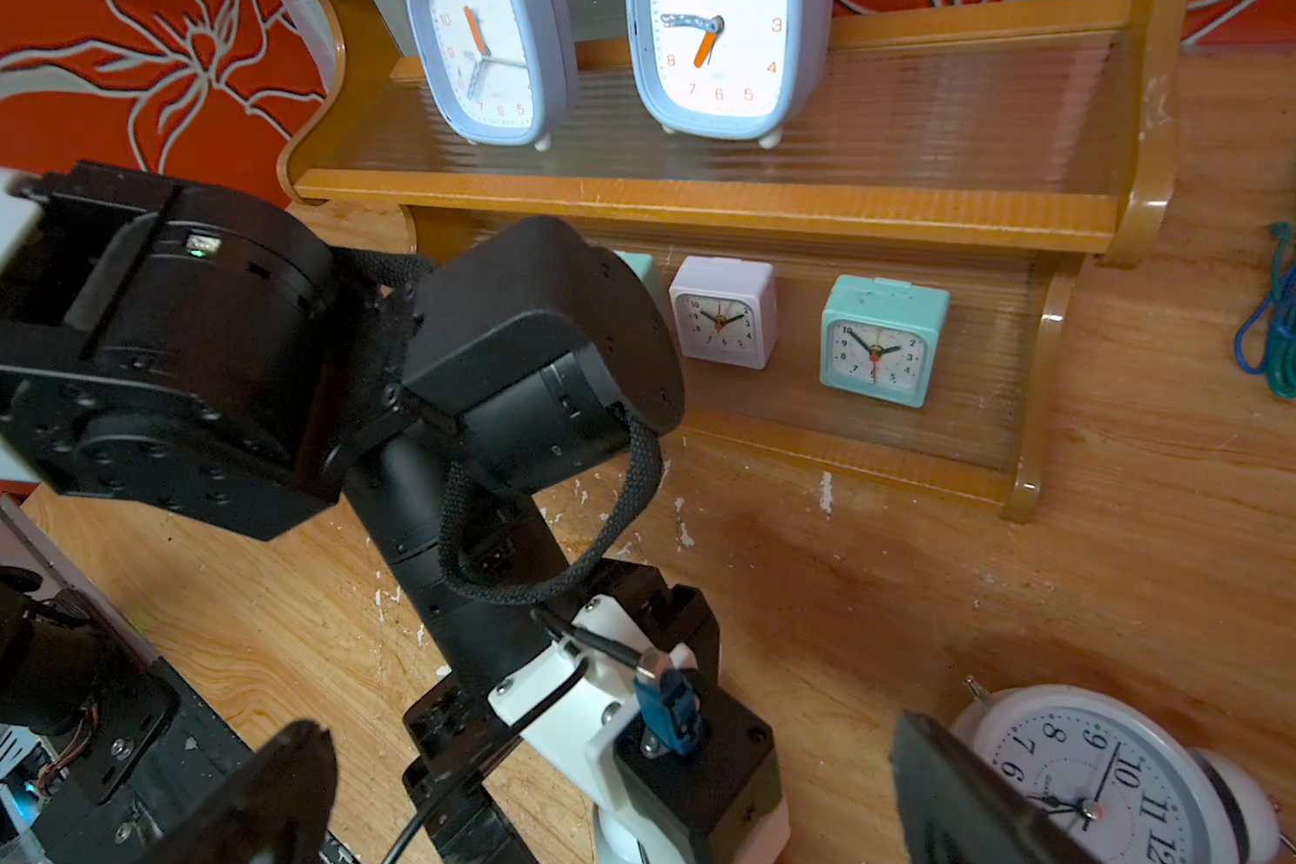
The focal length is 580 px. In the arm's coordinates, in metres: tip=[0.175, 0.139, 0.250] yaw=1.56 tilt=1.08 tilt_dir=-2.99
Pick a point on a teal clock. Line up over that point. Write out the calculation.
Teal clock: pixel (882, 317)
Where the gripper would land: (755, 813)
Gap right in the picture ≈ 0.103 m
Gap up in the picture ≈ 0.209 m
Picture right, in the arm's axes = (cos(yaw), sin(yaw)) = (cos(1.56), sin(1.56)) = (0.011, 1.000)
Picture up, in the arm's axes = (-sin(yaw), cos(yaw)) = (-1.000, 0.011)
Move = gap right · picture right + gap up · picture up = 0.103 · (0.011, 1.000) + 0.209 · (-1.000, 0.011) = (-0.208, 0.105) m
Target = tip + move = (0.175, 0.139) + (-0.208, 0.105) = (-0.033, 0.244) m
Distance to move = √((-0.208)² + 0.105²) = 0.233 m
Lined up before moving (within 0.02 m)? 0.233 ≥ 0.02, so no
